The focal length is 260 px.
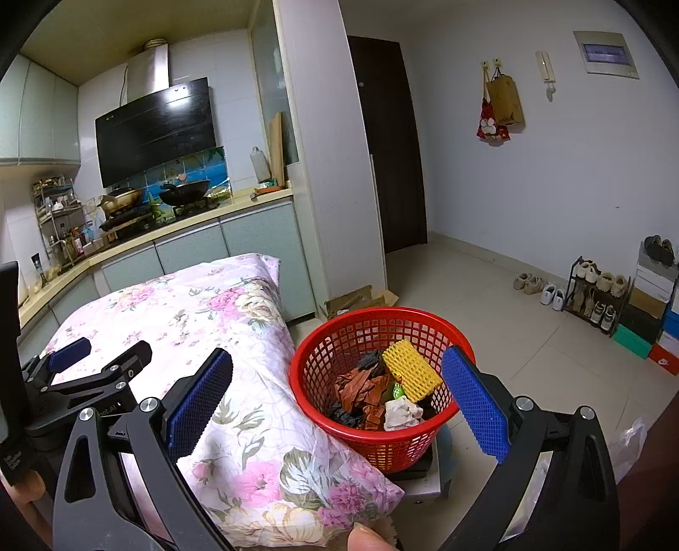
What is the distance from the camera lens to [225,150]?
1.487 meters

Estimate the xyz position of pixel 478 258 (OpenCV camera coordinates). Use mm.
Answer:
(1169, -167, 1933)

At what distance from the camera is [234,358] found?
0.277 meters

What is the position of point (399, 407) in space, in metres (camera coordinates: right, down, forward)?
(0.073, 0.151, 0.271)

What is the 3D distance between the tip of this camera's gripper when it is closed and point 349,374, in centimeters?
19.9

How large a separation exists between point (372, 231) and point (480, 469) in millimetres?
1073

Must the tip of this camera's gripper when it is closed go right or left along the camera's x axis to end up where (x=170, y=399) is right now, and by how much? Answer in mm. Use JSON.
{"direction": "left", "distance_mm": 56}

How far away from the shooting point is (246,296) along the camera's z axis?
42.1 centimetres

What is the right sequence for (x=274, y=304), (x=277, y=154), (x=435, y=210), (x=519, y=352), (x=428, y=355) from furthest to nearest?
(x=435, y=210), (x=277, y=154), (x=519, y=352), (x=274, y=304), (x=428, y=355)

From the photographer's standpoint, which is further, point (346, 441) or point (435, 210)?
point (435, 210)

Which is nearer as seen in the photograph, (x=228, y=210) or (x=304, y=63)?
(x=304, y=63)

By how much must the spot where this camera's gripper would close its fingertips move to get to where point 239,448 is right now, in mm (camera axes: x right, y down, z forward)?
(-80, 102, 39)

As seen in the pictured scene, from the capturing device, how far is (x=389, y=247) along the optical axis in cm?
233.2

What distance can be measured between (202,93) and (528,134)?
2086 mm

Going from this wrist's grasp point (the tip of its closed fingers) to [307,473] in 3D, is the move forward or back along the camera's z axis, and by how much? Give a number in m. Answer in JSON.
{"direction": "forward", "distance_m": 0.022}

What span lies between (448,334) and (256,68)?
6.398ft

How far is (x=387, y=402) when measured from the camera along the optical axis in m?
0.293

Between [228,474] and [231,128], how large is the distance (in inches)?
72.97

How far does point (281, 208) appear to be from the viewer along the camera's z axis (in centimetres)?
124.8

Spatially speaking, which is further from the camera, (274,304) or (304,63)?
(304,63)

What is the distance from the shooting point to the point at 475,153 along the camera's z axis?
1.606 metres

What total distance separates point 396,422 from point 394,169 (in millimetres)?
2174

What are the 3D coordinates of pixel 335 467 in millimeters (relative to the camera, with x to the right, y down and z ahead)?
(-2, 152, 170)

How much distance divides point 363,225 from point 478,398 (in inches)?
44.27

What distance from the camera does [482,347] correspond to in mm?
1073

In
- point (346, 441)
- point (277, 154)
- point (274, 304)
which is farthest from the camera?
point (277, 154)

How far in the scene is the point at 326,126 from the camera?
94.1 cm
